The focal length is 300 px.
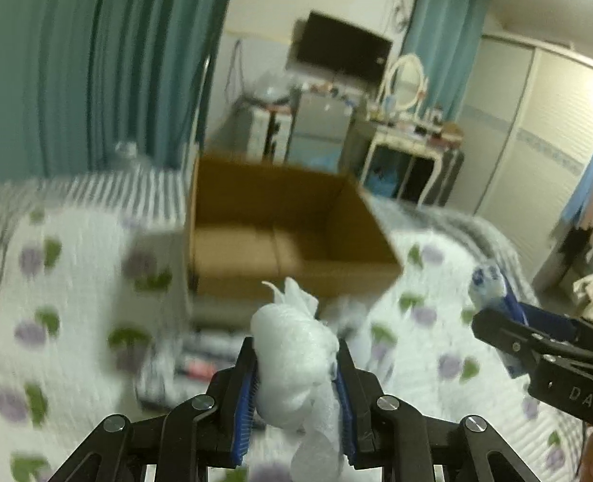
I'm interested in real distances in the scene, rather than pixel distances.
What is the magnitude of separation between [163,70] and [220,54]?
0.409 metres

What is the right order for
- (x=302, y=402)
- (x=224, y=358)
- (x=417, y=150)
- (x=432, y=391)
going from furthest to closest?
(x=417, y=150) → (x=432, y=391) → (x=224, y=358) → (x=302, y=402)

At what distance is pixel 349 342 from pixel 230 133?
208.8cm

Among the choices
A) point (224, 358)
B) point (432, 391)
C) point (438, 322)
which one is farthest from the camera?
point (438, 322)

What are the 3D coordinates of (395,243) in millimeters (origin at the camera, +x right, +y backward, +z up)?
(166, -475, -1)

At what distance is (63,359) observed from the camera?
215 millimetres

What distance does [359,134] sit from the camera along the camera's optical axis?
2.130 metres

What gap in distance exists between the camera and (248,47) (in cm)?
173.1

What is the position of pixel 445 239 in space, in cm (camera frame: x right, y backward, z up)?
(28.3, -51.1, 0.8)

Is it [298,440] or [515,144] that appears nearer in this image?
[298,440]

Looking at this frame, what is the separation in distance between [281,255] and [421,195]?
2.329 metres

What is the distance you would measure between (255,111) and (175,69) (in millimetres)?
748

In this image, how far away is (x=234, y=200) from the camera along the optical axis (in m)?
0.392

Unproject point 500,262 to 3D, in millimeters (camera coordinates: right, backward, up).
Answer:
(391, -469, -31)

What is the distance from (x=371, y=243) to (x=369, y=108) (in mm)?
2048

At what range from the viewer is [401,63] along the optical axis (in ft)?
6.586

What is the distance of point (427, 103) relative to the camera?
2.276 meters

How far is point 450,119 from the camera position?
7.987 feet

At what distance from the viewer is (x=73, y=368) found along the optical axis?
213mm

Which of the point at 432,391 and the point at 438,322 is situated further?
the point at 438,322

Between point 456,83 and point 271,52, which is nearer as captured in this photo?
point 271,52

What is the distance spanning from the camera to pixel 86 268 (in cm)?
29.3

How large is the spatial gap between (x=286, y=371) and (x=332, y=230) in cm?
36.3
